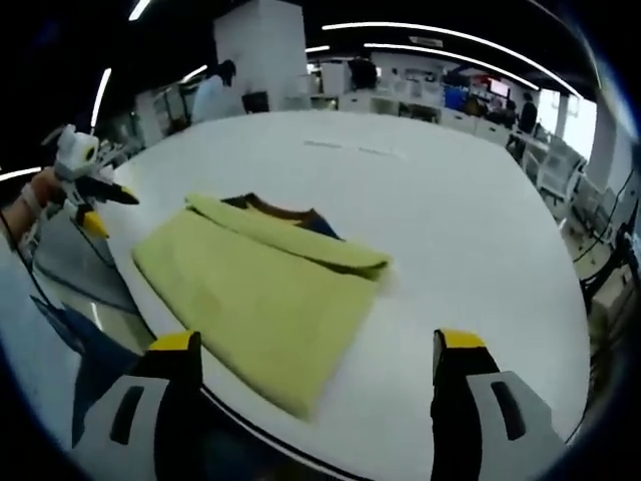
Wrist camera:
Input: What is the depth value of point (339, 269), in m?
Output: 0.225
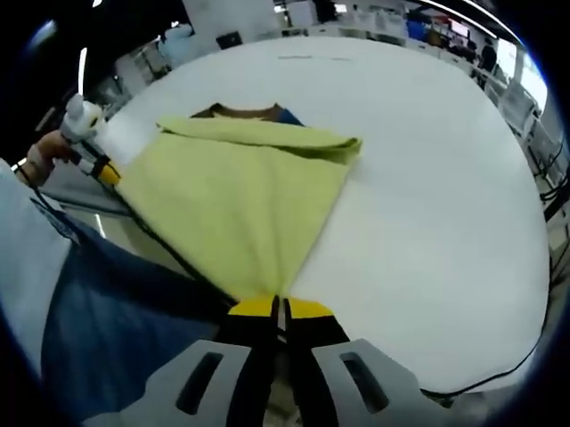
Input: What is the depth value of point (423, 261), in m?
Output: 0.107
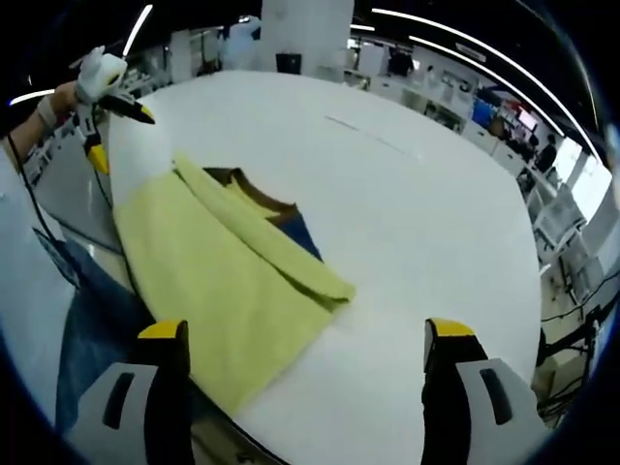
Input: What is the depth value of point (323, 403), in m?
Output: 0.133
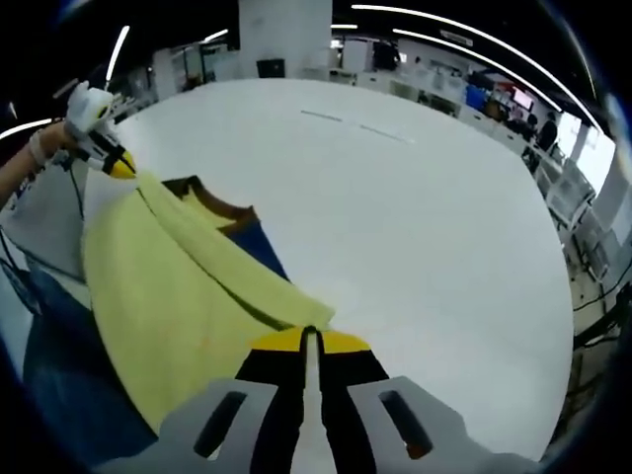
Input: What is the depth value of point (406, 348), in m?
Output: 0.131
